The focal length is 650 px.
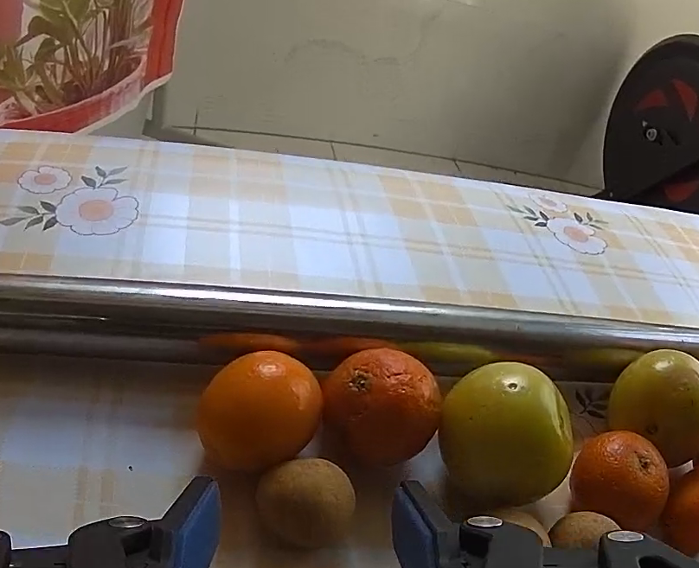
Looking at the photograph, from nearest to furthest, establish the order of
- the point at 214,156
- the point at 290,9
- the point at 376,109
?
the point at 214,156 → the point at 290,9 → the point at 376,109

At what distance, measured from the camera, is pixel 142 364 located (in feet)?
0.716

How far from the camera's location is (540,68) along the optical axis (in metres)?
1.380

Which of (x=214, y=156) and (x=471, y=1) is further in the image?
(x=471, y=1)

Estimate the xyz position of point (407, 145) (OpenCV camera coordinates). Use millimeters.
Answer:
(133, -317, 1459)

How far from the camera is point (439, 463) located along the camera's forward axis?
21.7 cm

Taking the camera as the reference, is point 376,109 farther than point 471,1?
Yes

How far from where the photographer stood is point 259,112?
1333 mm

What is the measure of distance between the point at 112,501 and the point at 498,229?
254mm

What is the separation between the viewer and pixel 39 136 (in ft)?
1.087

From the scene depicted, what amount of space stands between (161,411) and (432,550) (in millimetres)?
127

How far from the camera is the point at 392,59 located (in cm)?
131.6

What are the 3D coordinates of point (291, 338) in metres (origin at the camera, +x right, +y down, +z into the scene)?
(-0.019, 0.018, 0.219)

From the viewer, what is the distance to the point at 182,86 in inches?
49.00

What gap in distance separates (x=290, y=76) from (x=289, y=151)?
16.0 cm

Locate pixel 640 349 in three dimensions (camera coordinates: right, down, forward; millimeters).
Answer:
(125, 26, 257)

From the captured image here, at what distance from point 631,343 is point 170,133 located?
3.643ft

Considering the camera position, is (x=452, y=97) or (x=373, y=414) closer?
(x=373, y=414)

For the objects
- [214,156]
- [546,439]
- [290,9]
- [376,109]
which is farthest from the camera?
[376,109]

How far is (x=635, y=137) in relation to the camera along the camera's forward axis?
1.241 meters

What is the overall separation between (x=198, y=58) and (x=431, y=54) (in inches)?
19.11

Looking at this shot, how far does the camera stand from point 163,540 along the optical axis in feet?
0.321

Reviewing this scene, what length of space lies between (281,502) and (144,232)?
0.500 feet
